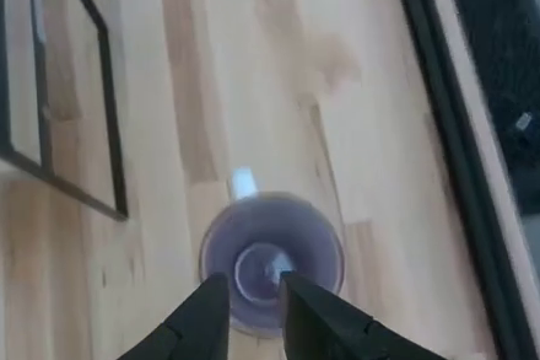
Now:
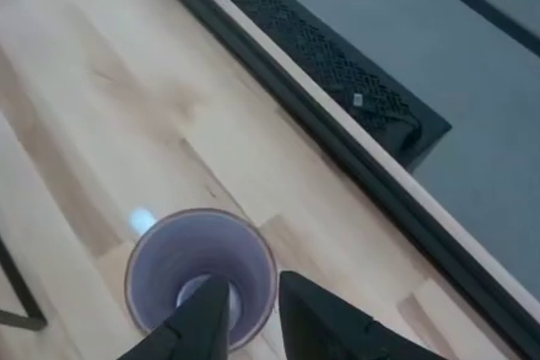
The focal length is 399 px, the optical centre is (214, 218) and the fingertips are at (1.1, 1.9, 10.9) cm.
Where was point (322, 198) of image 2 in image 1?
[420, 223]
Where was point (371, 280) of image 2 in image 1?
[422, 314]
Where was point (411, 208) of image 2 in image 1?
[500, 262]
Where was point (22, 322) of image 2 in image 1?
[109, 212]
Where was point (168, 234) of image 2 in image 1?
[258, 208]
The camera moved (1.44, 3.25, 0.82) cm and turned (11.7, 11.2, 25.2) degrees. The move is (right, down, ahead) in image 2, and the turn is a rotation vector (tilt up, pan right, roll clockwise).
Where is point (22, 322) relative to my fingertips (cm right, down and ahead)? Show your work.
In image 1: (109, 212)
Lens distortion: small
Without the rotation = (109, 212) rotated by (-11.7, -11.2, -25.2) degrees = (45, 364)
Disparity in y = 364 − 322 = 42 px
Pixels from centre = 364 − 218 = 146 px
Depth = (focal length × move down − pixels from centre × move ahead) ÷ disparity = (399 × 3.25 − 146 × 0.82) ÷ 42 = (1296.75 − 119.72) ÷ 42 = 1177.03 ÷ 42 = 28.0 cm
Right of the camera = (x − centre x) × depth ÷ focal length = (22 − 214) × 28.0 ÷ 399 = -13.5 cm
Down from the camera = (y − centre y) × depth ÷ focal length = (322 − 218) × 28.0 ÷ 399 = 7.3 cm
From the fingertips = (right, down, depth) − fingertips = (-13.5, 7.3, 28.0) − (1.1, 1.9, 10.9) = (-14.6, 5.4, 17.1) cm
Between the fingers? no
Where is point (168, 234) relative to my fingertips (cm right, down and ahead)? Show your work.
In image 1: (258, 208)
Lens distortion: small
Without the rotation = (258, 208) rotated by (-11.7, -11.2, -25.2) degrees = (191, 287)
Disparity in y = 287 − 234 = 53 px
Pixels from centre = 287 − 218 = 69 px
Depth = (focal length × move down − pixels from centre × move ahead) ÷ disparity = (399 × 3.25 − 69 × 0.82) ÷ 53 = (1296.75 − 56.58) ÷ 53 = 1240.17 ÷ 53 = 23.4 cm
Right of the camera = (x − centre x) × depth ÷ focal length = (168 − 214) × 23.4 ÷ 399 = -2.7 cm
Down from the camera = (y − centre y) × depth ÷ focal length = (234 − 218) × 23.4 ÷ 399 = 0.9 cm
From the fingertips = (right, down, depth) − fingertips = (-2.7, 0.9, 23.4) − (1.1, 1.9, 10.9) = (-3.8, -1.0, 12.5) cm
Between the fingers? no
